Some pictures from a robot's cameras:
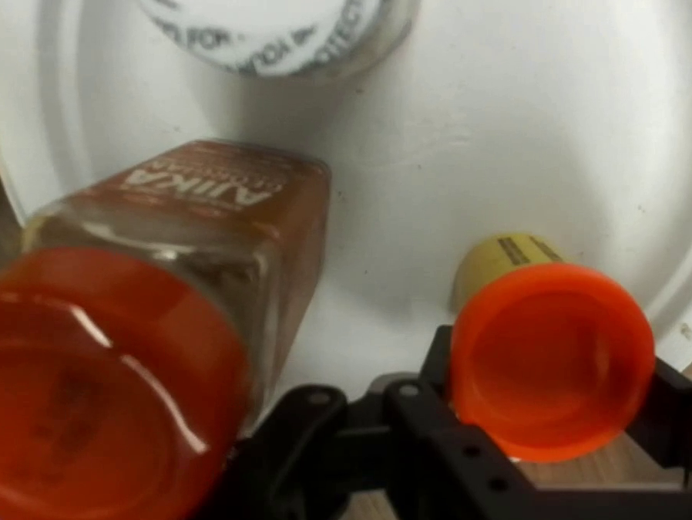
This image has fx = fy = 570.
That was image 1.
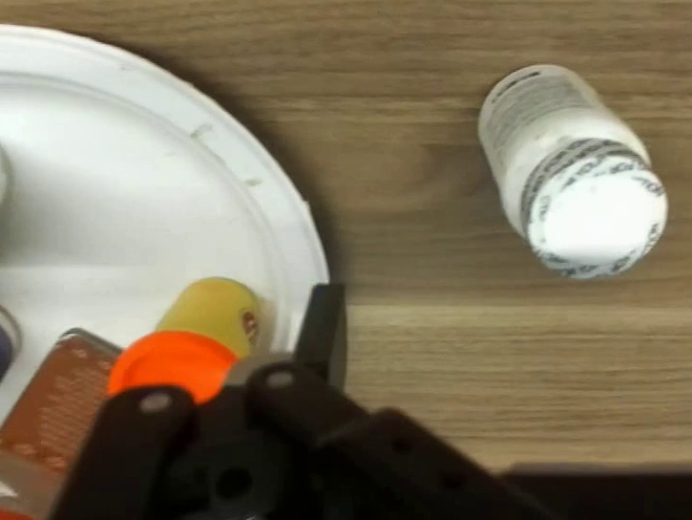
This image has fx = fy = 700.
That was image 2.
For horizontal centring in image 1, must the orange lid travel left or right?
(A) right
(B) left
(B)
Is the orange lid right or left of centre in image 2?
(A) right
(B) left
(B)
